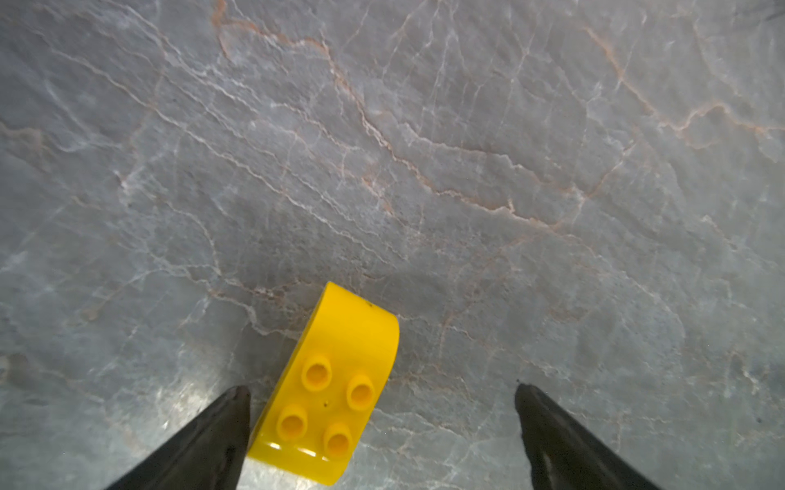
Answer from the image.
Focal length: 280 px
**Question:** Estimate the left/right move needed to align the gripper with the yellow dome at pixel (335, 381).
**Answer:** 17 mm to the left

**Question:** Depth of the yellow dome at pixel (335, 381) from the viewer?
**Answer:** 92 mm

